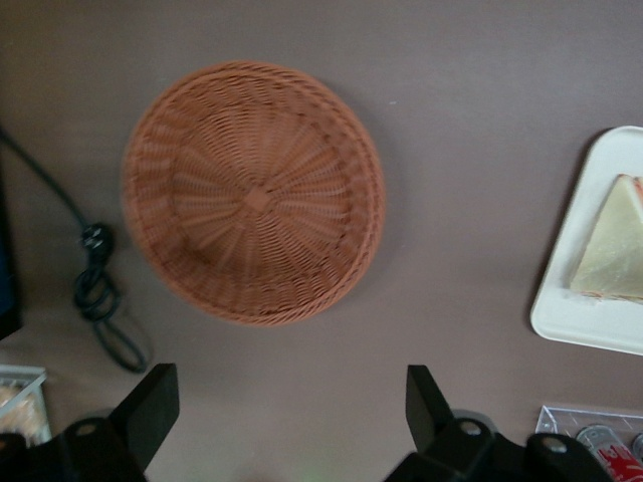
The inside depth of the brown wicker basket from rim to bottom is 4.7 centimeters.
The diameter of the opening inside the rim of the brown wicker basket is 27.0 centimeters.
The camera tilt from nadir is 17°.
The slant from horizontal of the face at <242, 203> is 2°.
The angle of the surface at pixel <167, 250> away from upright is 32°.
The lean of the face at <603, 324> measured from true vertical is 88°.
